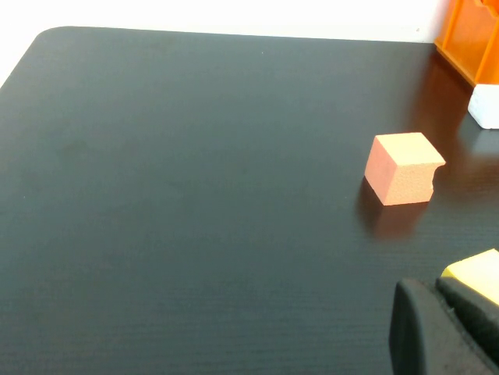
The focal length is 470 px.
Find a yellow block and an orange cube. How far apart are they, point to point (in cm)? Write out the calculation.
Yellow block: pixel (477, 271), depth ≈ 25.0 cm
Orange cube: pixel (404, 160), depth ≈ 32.4 cm
Difference in the image plane ≈ 6.5 cm
Depth difference = 32.4 - 25.0 = 7.4 cm
Distance = √(difference in the image plane² + depth difference²) = √(6.5² + 7.4²) = 9.8 cm
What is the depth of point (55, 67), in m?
0.473
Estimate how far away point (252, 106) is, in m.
0.441
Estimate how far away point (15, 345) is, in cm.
24.1
